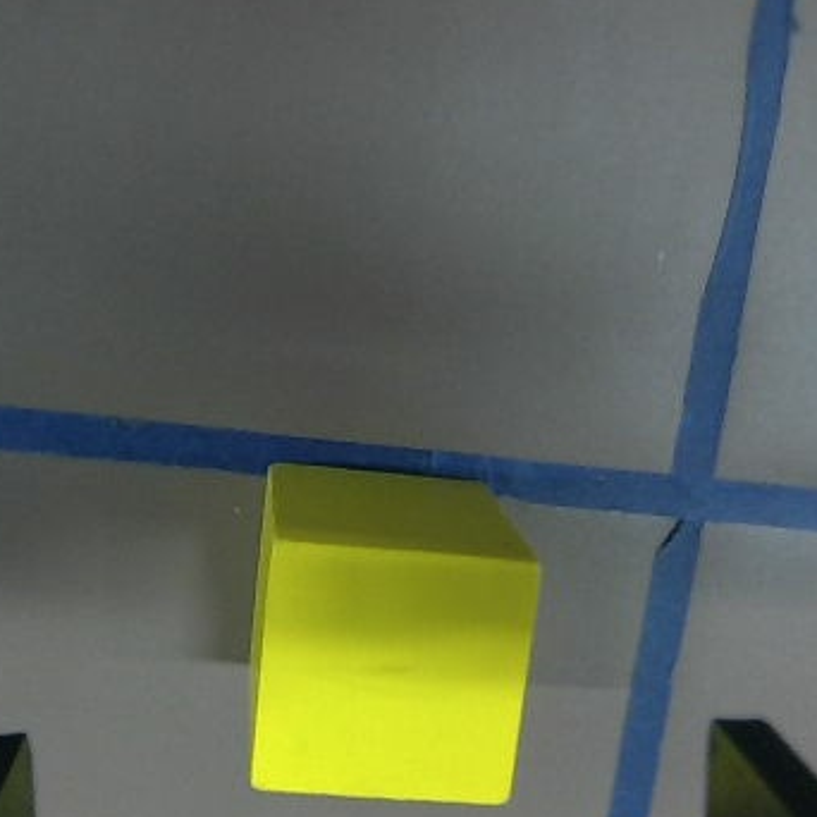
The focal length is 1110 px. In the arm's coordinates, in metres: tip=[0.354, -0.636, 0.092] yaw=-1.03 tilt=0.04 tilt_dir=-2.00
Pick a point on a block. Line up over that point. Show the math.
Block: at (400, 584)
Spot straight below the gripper: (341, 638)
Error right in the picture ≈ 0.011 m
Error up in the picture ≈ 0.010 m
Picture right, in the arm's axes = (cos(yaw), sin(yaw)) = (cos(-1.03), sin(-1.03)) = (0.515, -0.857)
Picture up, in the arm's axes = (-sin(yaw), cos(yaw)) = (0.857, 0.515)
Move = error right × picture right + error up × picture up = 0.011 × (0.515, -0.857) + 0.010 × (0.857, 0.515) = (0.014, -0.004) m
Target = tip + move = (0.354, -0.636) + (0.014, -0.004) = (0.368, -0.640) m
Distance to move = √(0.014² + (-0.004)²) = 0.015 m
Lined up already (within 0.02 m)? 0.015 < 0.02, so yes
